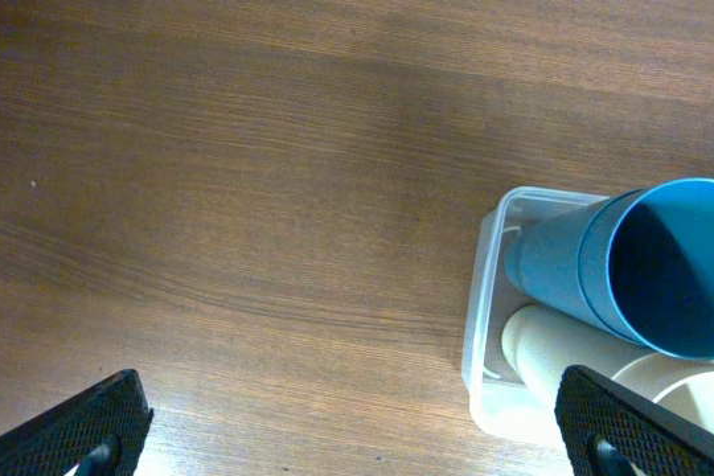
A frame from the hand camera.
In the left-right direction, the blue cup is displaced from the claw by 8 inches right.
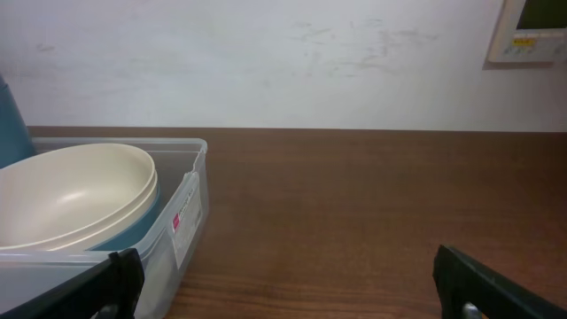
In the left-right direction, the bowl at (83, 185) is displaced from the claw by 10 inches left.
